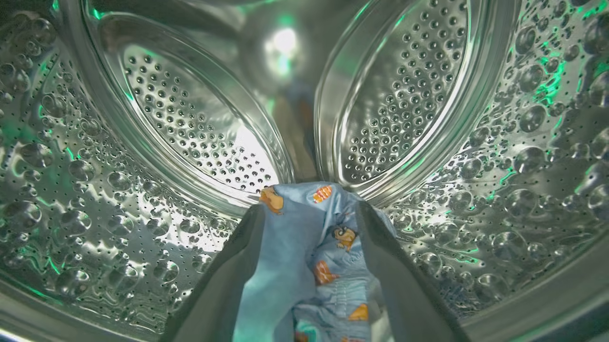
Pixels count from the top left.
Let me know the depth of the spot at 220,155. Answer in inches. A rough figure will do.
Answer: Looks like 15 in.
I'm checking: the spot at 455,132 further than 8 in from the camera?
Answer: Yes
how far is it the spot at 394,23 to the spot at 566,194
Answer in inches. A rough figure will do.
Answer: ~9 in
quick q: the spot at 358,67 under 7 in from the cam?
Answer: No
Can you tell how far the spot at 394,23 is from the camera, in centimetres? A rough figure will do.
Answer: The depth is 27 cm.
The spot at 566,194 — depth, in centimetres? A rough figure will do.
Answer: It's roughly 18 cm from the lens.
